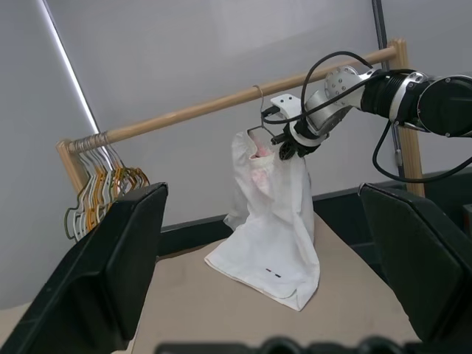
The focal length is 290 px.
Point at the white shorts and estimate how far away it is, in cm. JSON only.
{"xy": [272, 221], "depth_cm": 64.7}
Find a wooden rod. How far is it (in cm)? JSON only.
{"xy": [184, 115], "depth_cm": 64.7}
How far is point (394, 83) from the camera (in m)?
0.360
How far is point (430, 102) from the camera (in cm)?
31.9
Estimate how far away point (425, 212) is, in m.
0.074
